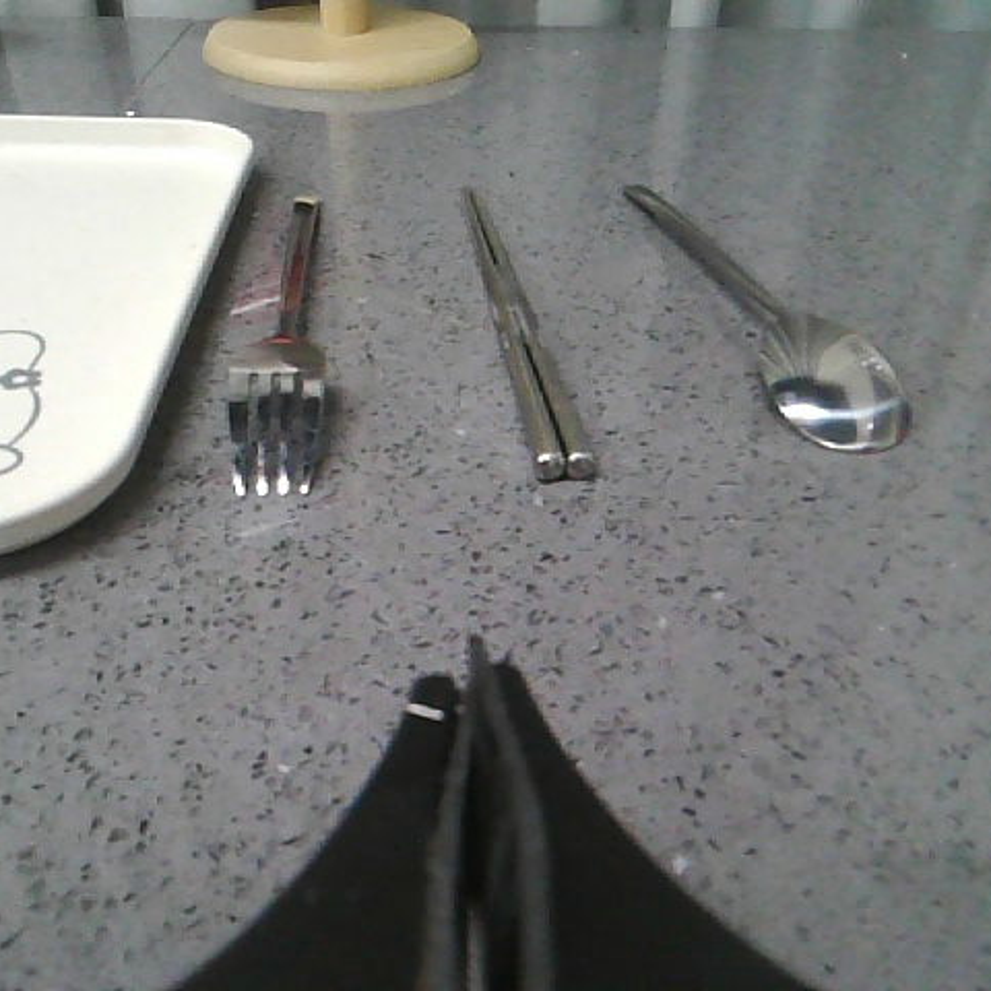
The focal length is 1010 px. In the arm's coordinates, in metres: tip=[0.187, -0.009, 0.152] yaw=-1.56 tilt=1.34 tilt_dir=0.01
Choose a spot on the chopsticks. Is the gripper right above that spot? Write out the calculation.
Chopsticks: pixel (523, 341)
Going straight down, the gripper lands at: (489, 975)
Gap right in the image ≈ 0.016 m
Gap up in the image ≈ 0.181 m
Image right, in the arm's axes = (cos(yaw), sin(yaw)) = (cos(-1.56), sin(-1.56)) = (0.011, -1.000)
Image up, in the arm's axes = (-sin(yaw), cos(yaw)) = (1.000, 0.011)
Move = gap right · image right + gap up · image up = 0.016 · (0.011, -1.000) + 0.181 · (1.000, 0.011) = (0.181, -0.014) m
Goal = tip + move = (0.187, -0.009) + (0.181, -0.014) = (0.368, -0.023) m
Length of the move = √(0.181² + (-0.014)²) = 0.182 m
Lined up (within 0.02 m)? 0.182 ≥ 0.02, so no
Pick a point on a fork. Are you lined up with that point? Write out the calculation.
Fork: pixel (279, 362)
Going straight down, the gripper lands at: (489, 975)
Gap right in the image ≈ -0.045 m
Gap up in the image ≈ 0.142 m
Image right, in the arm's axes = (cos(yaw), sin(yaw)) = (cos(-1.56), sin(-1.56)) = (0.011, -1.000)
Image up, in the arm's axes = (-sin(yaw), cos(yaw)) = (1.000, 0.011)
Move = gap right · image right + gap up · image up = -0.045 · (0.011, -1.000) + 0.142 · (1.000, 0.011) = (0.142, 0.047) m
Goal = tip + move = (0.187, -0.009) + (0.142, 0.047) = (0.329, 0.038) m
Length of the move = √(0.142² + 0.047²) = 0.150 m
Lined up (within 0.02 m)? 0.150 ≥ 0.02, so no
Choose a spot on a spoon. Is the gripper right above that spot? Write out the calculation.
Spoon: pixel (781, 333)
Going straight down, the gripper lands at: (489, 975)
Gap right in the image ≈ 0.090 m
Gap up in the image ≈ 0.184 m
Image right, in the arm's axes = (cos(yaw), sin(yaw)) = (cos(-1.56), sin(-1.56)) = (0.011, -1.000)
Image up, in the arm's axes = (-sin(yaw), cos(yaw)) = (1.000, 0.011)
Move = gap right · image right + gap up · image up = 0.090 · (0.011, -1.000) + 0.184 · (1.000, 0.011) = (0.185, -0.088) m
Goal = tip + move = (0.187, -0.009) + (0.185, -0.088) = (0.372, -0.097) m
Length of the move = √(0.185² + (-0.088)²) = 0.205 m
Lined up (within 0.02 m)? 0.205 ≥ 0.02, so no
